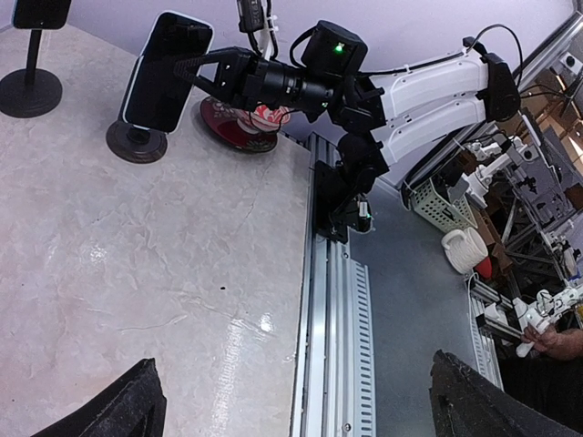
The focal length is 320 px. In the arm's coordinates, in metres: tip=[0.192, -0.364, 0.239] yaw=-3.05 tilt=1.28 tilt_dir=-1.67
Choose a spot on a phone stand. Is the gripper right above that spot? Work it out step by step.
Phone stand: at (140, 146)
Going straight down, the gripper lands at: (161, 425)
Offset right in the picture ≈ -0.116 m
Offset up in the picture ≈ 0.328 m
Picture right, in the arm's axes = (cos(yaw), sin(yaw)) = (cos(-3.05), sin(-3.05)) = (-0.996, -0.091)
Picture up, in the arm's axes = (-sin(yaw), cos(yaw)) = (0.091, -0.996)
Move = offset right * picture right + offset up * picture up = -0.116 * (-0.996, -0.091) + 0.328 * (0.091, -0.996) = (0.145, -0.316) m
New position = tip + move = (0.192, -0.364) + (0.145, -0.316) = (0.337, -0.680) m
Distance to move = sqrt(0.145^2 + (-0.316)^2) = 0.348 m
Lined up (within 0.02 m)? 0.348 >= 0.02, so no
